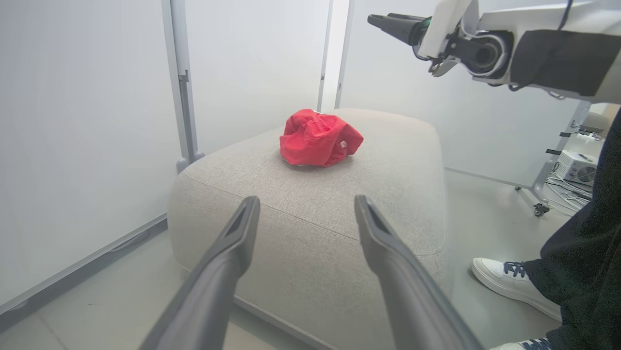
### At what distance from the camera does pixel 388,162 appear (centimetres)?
Its depth is about 52.7 centimetres.

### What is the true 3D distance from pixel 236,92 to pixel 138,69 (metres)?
Looks like 0.362 metres.

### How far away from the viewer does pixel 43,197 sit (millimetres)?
Approximately 460 millimetres.

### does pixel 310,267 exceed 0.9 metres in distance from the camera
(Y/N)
N.

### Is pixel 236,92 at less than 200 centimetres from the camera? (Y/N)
Y.

